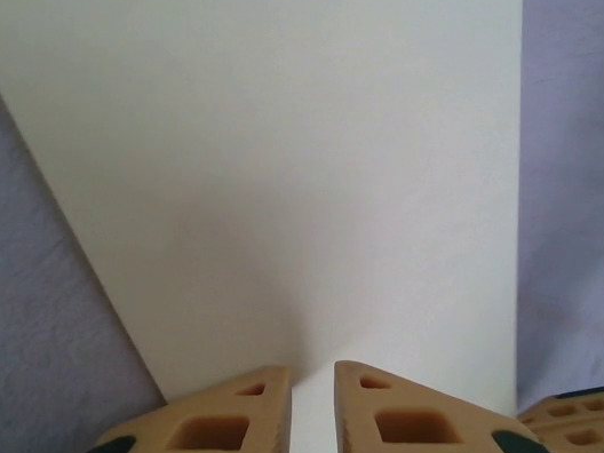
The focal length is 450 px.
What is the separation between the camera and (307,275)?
0.094 m

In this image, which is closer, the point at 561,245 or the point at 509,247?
the point at 509,247

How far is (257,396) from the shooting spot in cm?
7.7

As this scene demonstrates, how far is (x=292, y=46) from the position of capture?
80 millimetres

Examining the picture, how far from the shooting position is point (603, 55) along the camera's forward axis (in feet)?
0.618

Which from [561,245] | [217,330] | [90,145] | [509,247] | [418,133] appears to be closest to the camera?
[90,145]

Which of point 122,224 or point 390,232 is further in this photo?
point 390,232

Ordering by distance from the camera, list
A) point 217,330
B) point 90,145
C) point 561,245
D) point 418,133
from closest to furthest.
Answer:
point 90,145, point 217,330, point 418,133, point 561,245

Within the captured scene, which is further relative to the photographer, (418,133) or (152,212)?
(418,133)

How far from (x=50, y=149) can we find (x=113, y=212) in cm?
1.2

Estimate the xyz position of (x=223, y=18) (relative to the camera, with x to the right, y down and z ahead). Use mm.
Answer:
(-12, -33, 70)

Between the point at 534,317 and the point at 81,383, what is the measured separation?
0.189 metres

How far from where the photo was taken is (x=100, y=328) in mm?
68

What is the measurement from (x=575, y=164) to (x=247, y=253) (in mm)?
174

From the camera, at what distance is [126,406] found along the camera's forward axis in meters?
0.073

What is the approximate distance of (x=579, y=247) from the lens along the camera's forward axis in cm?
22.0

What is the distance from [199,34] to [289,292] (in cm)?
5.1

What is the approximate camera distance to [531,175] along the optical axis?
162 mm

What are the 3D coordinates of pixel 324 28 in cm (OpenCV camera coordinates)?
(0.4, -3.8, 8.4)

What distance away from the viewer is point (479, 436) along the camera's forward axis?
62 millimetres

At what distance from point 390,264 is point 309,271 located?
2.8cm

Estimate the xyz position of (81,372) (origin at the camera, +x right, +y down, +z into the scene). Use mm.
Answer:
(-33, 22, 67)

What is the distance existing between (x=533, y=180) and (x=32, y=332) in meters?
0.164
